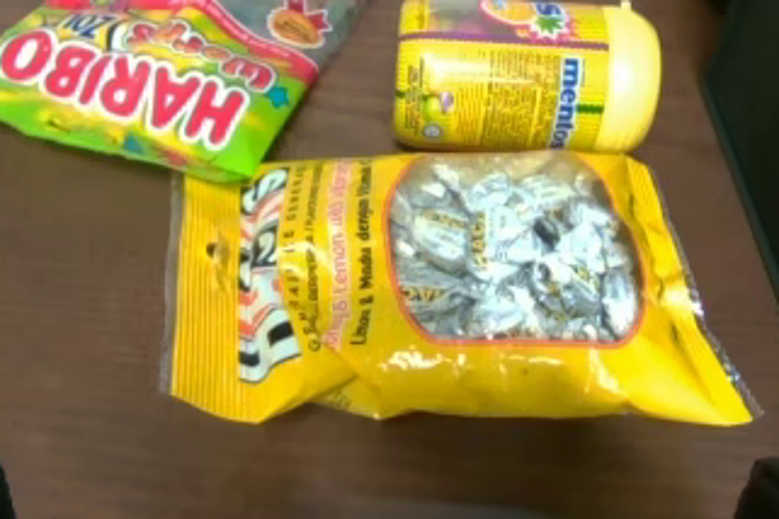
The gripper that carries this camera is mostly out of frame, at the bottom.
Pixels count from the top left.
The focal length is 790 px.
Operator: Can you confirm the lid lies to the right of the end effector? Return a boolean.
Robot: True
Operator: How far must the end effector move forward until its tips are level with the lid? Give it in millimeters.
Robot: Around 202 mm forward.
